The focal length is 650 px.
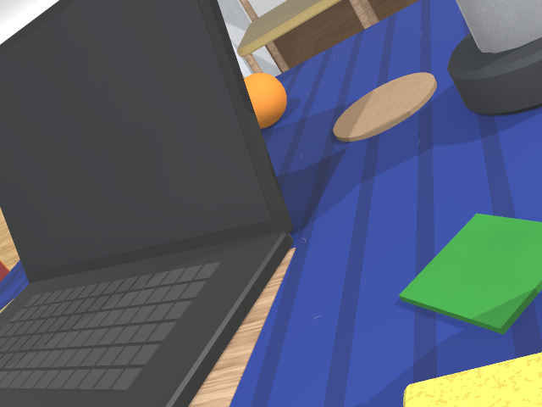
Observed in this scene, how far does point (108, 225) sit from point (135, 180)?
6.2 cm

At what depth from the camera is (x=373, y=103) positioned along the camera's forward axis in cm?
57.1

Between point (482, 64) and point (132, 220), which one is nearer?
point (482, 64)

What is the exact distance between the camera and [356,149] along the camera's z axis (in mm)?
518

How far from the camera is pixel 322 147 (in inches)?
22.22

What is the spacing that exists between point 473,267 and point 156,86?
0.883ft

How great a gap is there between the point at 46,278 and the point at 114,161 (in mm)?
189

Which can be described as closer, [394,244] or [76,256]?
[394,244]

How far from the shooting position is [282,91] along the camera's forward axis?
684mm

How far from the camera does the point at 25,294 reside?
64.6cm

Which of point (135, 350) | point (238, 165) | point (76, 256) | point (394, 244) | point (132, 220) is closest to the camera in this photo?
point (394, 244)

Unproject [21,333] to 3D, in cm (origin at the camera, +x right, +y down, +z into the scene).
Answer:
(-21.3, 11.1, 55.6)

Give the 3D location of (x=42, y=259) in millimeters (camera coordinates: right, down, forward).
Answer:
(-224, 55, 641)

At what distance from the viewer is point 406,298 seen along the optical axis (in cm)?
32.2

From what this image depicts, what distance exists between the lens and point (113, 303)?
0.499m

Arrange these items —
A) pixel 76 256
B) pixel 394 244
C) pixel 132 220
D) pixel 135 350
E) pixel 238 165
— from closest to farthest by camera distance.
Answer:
pixel 394 244, pixel 135 350, pixel 238 165, pixel 132 220, pixel 76 256

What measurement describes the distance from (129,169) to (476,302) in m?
0.314

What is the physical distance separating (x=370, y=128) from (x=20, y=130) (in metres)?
0.319

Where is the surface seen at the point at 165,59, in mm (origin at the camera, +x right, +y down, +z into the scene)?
(-75, -102, 461)

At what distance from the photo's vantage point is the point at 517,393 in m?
0.202

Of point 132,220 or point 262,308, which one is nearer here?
point 262,308

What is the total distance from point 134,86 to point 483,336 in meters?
0.321

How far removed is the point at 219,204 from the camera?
0.469 meters
